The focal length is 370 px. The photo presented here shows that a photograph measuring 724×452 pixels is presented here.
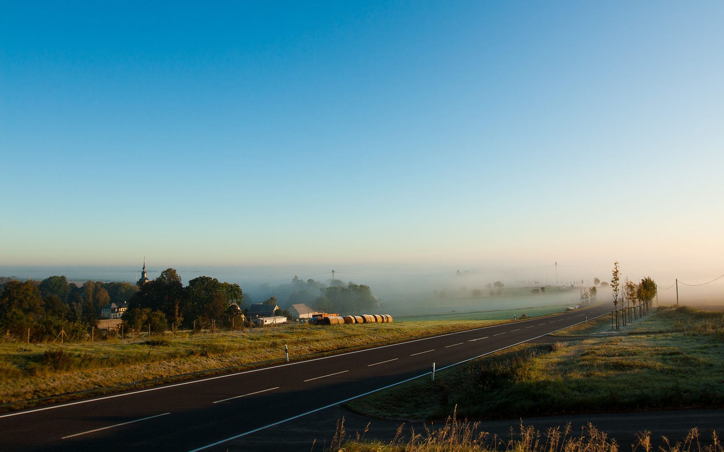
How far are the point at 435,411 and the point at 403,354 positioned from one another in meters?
13.4

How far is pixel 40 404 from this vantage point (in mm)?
12961

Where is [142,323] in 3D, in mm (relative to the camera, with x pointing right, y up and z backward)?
(-29867, -13296, -49750)

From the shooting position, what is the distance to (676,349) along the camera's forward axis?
21.6m

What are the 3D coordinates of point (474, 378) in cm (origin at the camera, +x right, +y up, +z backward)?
(628, -850, -2044)

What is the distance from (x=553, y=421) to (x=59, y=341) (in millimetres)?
33247

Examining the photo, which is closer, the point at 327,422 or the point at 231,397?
the point at 327,422

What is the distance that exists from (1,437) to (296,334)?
24.0 metres

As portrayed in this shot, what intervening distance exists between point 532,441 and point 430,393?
803 centimetres

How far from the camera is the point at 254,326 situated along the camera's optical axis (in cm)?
5809

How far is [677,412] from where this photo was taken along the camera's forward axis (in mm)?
11523

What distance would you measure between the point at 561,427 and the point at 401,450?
598 cm

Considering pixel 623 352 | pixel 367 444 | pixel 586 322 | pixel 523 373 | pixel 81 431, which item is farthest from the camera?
pixel 586 322

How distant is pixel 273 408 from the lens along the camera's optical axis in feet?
44.4

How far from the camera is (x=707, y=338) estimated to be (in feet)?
85.7

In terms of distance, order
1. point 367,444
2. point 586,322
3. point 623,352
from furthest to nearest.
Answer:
point 586,322 > point 623,352 > point 367,444

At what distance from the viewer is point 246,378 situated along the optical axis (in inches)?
719

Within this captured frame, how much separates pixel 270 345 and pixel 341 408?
48.3ft

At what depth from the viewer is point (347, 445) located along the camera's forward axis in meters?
7.82

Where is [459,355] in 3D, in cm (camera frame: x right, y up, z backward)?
(709, -947, -2664)

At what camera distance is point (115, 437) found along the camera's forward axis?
403 inches

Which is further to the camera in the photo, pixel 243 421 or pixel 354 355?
pixel 354 355

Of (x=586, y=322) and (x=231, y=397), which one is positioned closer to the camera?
(x=231, y=397)
